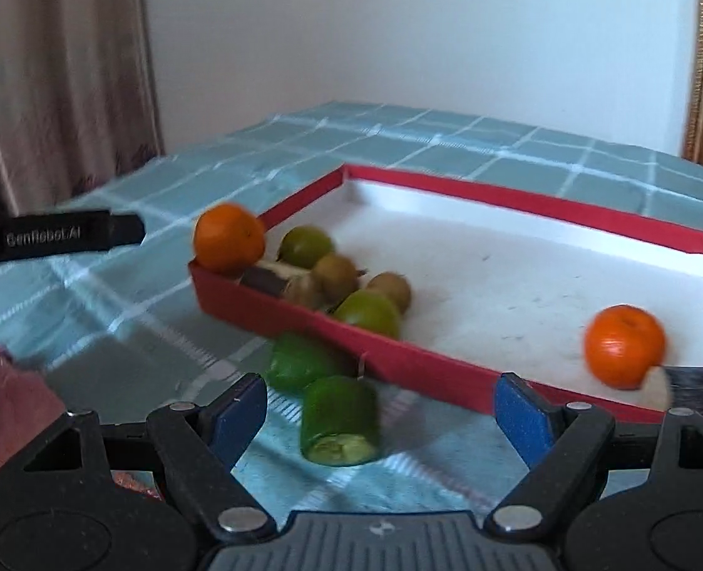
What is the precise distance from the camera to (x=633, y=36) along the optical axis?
2.197 ft

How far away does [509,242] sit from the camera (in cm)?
32.9

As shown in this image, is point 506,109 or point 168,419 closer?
point 168,419

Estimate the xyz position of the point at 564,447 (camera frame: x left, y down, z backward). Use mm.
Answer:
(-37, 29, -73)

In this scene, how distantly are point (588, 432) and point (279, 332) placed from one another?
18.6 cm

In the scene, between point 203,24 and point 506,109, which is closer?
point 506,109

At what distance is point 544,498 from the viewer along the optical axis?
0.195 feet

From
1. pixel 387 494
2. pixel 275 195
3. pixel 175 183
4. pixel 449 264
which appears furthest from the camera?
pixel 175 183

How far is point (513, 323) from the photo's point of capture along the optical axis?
256 mm

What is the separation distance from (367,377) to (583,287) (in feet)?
0.53

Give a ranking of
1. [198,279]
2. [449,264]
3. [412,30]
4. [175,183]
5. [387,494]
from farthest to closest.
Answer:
[412,30] → [175,183] → [449,264] → [198,279] → [387,494]

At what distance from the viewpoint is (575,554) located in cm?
4.7

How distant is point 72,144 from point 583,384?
3.690 feet

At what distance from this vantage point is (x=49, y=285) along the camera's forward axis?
31.6 centimetres

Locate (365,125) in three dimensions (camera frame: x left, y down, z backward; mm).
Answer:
(-18, -225, -634)

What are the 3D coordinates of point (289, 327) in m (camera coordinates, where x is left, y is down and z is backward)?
(0.031, 0.021, -0.234)

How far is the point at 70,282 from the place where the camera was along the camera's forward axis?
0.32 m

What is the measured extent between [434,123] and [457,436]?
0.55 m

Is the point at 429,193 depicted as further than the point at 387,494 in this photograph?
Yes

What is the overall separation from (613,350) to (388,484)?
121mm

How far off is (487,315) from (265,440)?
5.65 inches

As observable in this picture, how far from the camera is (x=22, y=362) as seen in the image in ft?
0.80

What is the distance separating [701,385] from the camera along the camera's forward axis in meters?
0.16
